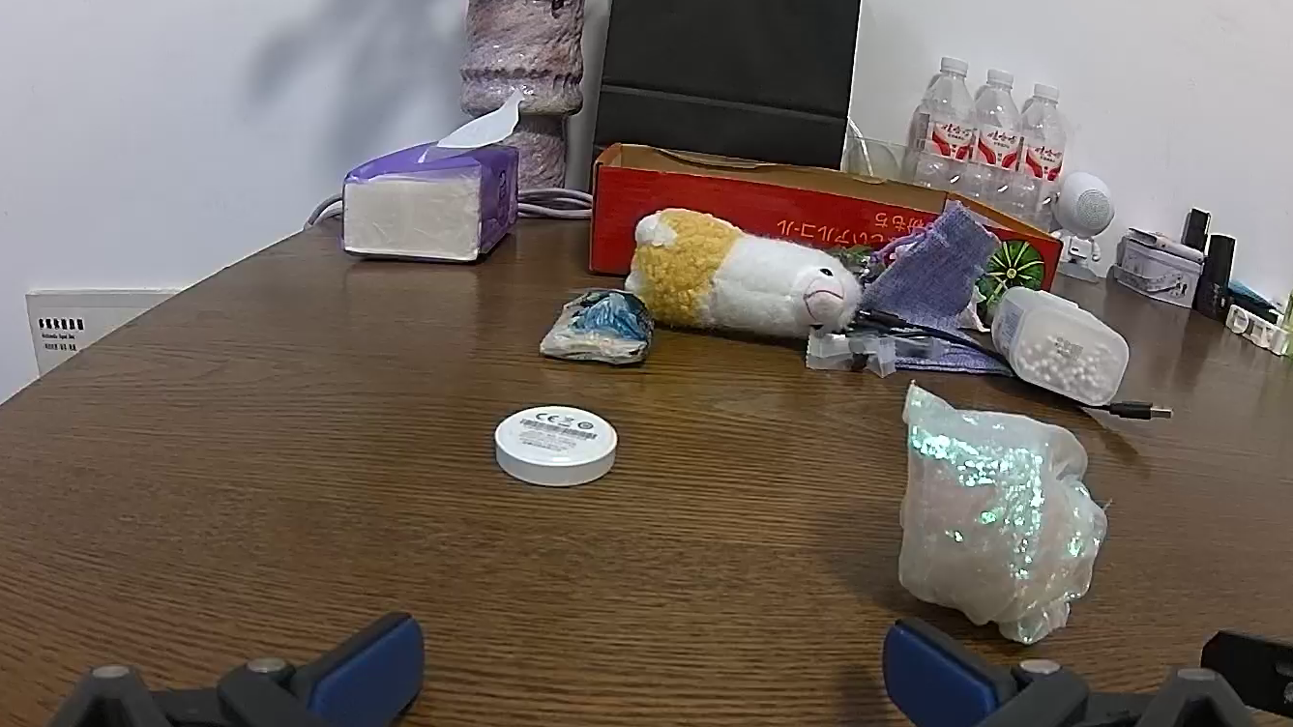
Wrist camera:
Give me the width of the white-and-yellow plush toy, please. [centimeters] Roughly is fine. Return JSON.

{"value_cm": 5}

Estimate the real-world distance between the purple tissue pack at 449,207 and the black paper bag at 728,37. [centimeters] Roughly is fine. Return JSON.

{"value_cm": 39}

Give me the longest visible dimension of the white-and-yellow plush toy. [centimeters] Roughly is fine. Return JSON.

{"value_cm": 12}

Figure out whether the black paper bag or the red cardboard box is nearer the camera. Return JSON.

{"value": "red cardboard box"}

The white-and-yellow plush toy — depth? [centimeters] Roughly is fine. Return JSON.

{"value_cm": 35}

